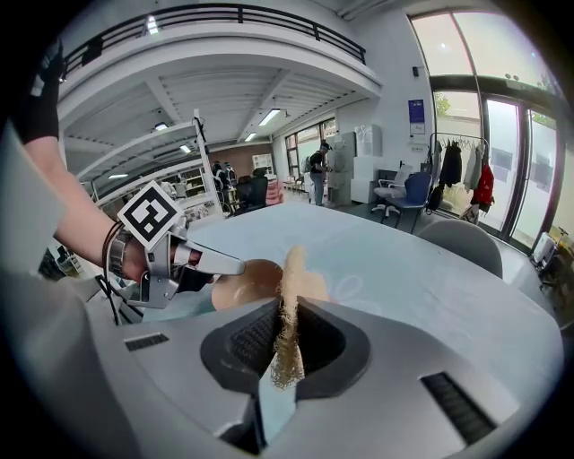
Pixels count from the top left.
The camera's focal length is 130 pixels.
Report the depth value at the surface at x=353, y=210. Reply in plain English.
It's about 255.8 cm away.
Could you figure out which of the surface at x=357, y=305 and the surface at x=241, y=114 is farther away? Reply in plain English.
The surface at x=241, y=114 is further away.
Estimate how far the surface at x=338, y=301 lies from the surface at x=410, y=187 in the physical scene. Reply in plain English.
211.9 cm
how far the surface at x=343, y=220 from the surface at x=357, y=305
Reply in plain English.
Somewhere around 31.7 cm.
